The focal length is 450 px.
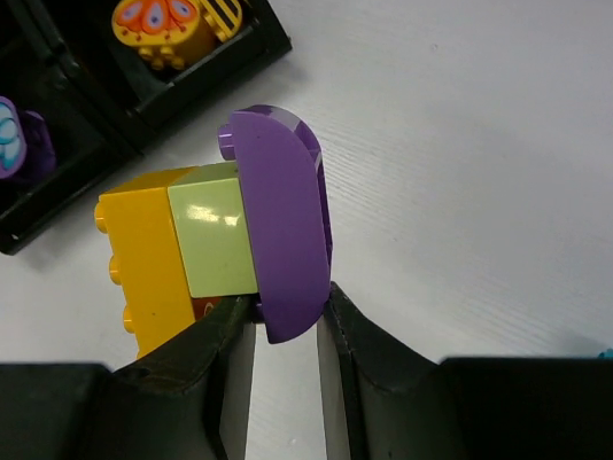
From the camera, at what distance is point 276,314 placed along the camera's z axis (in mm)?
119

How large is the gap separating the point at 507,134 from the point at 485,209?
4.8 cm

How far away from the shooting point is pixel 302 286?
0.380 feet

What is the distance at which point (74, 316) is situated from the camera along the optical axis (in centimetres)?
31.2

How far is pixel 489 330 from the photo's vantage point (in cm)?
26.2

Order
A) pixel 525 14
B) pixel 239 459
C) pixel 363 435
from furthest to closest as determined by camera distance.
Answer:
pixel 525 14
pixel 239 459
pixel 363 435

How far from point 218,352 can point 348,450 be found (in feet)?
0.097

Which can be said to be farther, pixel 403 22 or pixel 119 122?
pixel 403 22

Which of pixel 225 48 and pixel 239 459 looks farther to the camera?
pixel 225 48

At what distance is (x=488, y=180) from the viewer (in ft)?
0.904

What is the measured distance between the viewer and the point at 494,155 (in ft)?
0.910

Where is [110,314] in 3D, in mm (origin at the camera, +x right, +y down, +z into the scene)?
(-136, 59, 307)

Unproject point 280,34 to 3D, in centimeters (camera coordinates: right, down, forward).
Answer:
(-1.6, -12.0, 27.6)

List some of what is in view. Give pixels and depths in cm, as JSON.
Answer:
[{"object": "orange-yellow lego", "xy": [157, 24], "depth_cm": 29.3}, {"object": "purple lego", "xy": [2, 138], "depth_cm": 30.3}]

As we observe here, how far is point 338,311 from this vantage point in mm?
112

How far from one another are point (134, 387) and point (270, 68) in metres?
0.302

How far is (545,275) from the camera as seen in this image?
0.261 meters

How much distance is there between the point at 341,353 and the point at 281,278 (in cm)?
3.4
